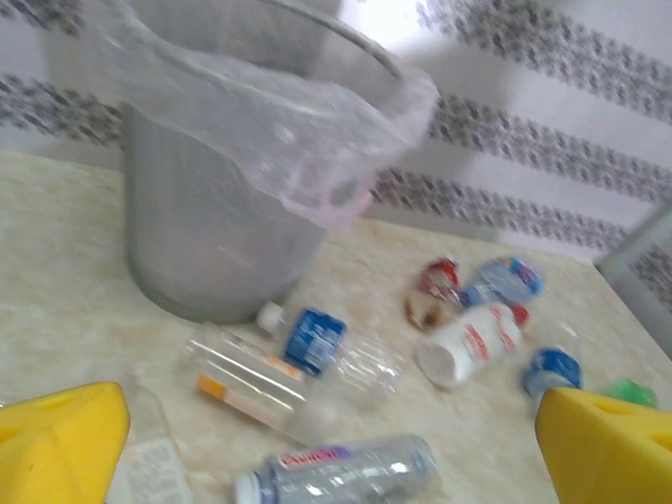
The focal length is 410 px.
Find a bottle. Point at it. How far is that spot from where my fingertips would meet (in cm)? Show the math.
Where the fingertips would meet: at (332, 406), depth ~ 9.4 cm
Bottle: at (486, 333), depth ~ 54.1 cm
Forward = object depth - fingertip depth = 54.1 - 9.4 = 44.7 cm
Right of the fingertips ~ 20.6 cm
Down from the fingertips ~ 6.8 cm
Total distance = sqrt(forward**2 + right**2 + down**2) = sqrt(44.7**2 + 20.6**2 + 6.8**2) = 49.7 cm
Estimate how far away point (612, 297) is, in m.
0.828
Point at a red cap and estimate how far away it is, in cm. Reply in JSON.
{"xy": [521, 315], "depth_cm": 63.5}
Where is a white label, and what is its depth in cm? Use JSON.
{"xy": [150, 471], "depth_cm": 28.2}
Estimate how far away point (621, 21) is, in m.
0.541
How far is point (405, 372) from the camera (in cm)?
50.7
